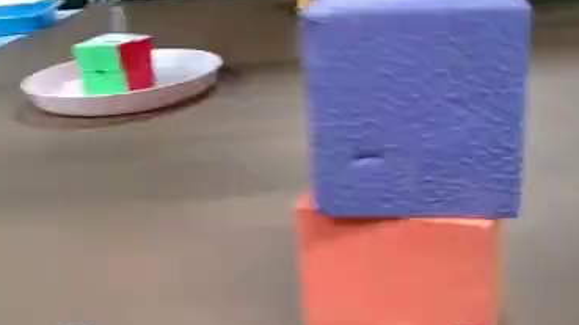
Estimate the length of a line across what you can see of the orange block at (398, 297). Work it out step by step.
Physical span: about 6.4 cm
Endpoints: (299, 284), (500, 312)
Span in the image = sqrt((500 - 299)^2 + (312 - 284)^2) = 203 px
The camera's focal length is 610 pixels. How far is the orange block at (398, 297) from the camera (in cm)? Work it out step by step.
Distance from the camera = focal length * physical span / span in the image = 610 * 6.4 / 203 = 19.2 cm
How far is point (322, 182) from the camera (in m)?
0.180
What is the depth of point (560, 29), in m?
0.746
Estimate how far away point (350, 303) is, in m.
0.197
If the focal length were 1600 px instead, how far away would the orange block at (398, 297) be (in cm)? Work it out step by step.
Distance from the camera = focal length * physical span / span in the image = 1600 * 6.4 / 203 = 50.4 cm
